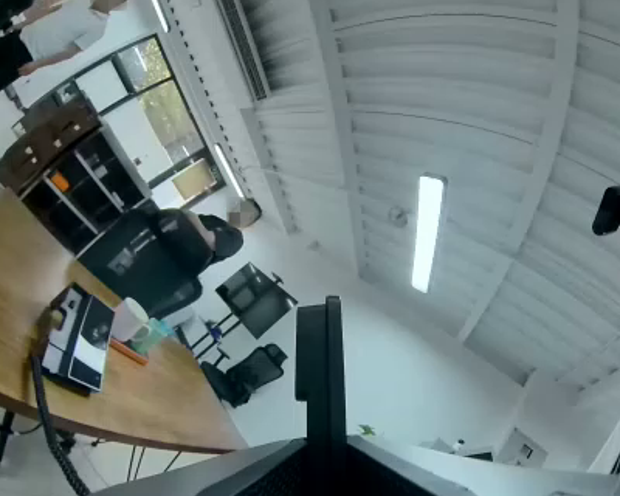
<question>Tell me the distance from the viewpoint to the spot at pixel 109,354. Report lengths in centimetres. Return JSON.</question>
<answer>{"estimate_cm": 40.9}</answer>
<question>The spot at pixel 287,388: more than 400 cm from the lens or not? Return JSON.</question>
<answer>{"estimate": false}</answer>
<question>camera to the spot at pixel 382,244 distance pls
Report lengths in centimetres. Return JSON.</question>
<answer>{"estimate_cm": 280.6}</answer>
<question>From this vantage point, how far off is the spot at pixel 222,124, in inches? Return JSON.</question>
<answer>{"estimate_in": 168.6}</answer>
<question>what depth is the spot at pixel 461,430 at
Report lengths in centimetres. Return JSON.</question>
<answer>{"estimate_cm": 153.6}</answer>
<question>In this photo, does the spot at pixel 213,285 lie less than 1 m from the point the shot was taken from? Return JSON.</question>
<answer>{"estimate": false}</answer>
